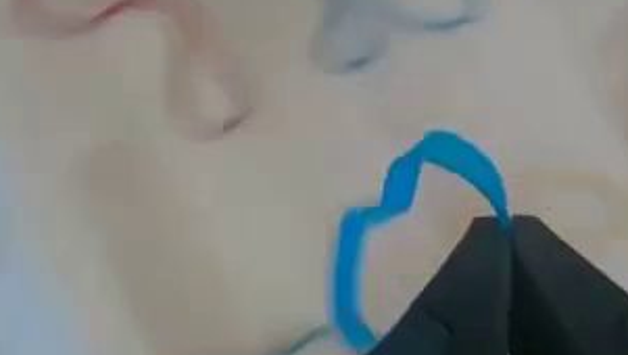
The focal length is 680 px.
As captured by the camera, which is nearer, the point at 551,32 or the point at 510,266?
the point at 510,266

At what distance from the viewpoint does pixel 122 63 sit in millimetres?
339

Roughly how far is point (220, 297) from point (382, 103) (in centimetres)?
11.4

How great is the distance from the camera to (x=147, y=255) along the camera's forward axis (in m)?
0.33

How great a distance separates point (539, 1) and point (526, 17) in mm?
10

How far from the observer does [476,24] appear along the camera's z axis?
305 mm

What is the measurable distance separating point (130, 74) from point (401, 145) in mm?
134

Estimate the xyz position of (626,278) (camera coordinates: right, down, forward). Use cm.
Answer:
(13.5, 4.4, 27.9)

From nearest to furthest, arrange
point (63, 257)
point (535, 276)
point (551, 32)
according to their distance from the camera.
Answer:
point (535, 276), point (551, 32), point (63, 257)

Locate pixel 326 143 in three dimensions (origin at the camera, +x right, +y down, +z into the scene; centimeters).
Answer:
(0.7, -1.6, 31.4)

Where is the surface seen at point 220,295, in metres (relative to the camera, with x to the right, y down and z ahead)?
(-0.040, 0.052, 0.316)

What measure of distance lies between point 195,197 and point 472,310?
259 millimetres

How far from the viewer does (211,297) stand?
0.32m

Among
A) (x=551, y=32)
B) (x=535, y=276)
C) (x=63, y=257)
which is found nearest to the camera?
(x=535, y=276)

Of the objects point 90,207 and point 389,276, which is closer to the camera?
point 389,276

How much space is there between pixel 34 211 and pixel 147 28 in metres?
0.10

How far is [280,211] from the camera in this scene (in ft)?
1.03

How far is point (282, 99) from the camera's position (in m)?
0.32

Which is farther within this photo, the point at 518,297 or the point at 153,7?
the point at 153,7

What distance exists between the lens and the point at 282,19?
0.33 meters

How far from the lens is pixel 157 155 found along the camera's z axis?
330 mm

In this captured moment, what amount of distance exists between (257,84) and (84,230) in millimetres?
104

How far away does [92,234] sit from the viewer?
332 millimetres
